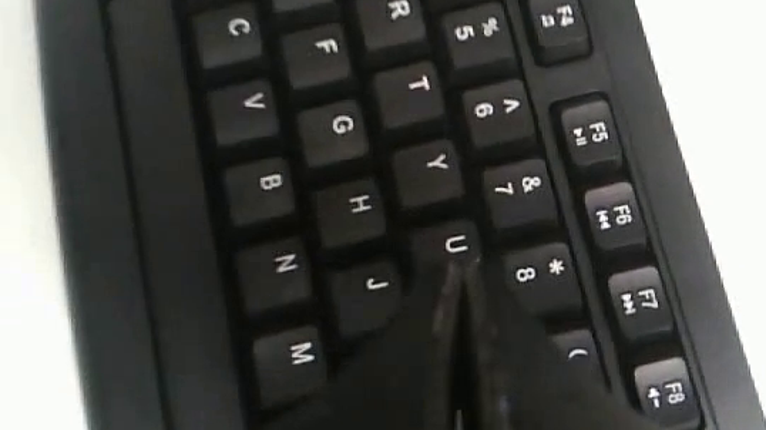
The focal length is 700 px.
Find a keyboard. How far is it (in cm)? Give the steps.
Location: (342, 64)
Opposite edges: (57, 181), (682, 163)
Apparent span = √((682 - 57)² + (181 - 163)²) = 625 px
Actual span ≈ 14.4 cm
Distance from the camera = focal length × actual span / apparent span = 700 × 14.4 / 625 = 16.1 cm
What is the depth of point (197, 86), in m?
0.16
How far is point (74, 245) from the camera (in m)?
0.16
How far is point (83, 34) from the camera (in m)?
0.17
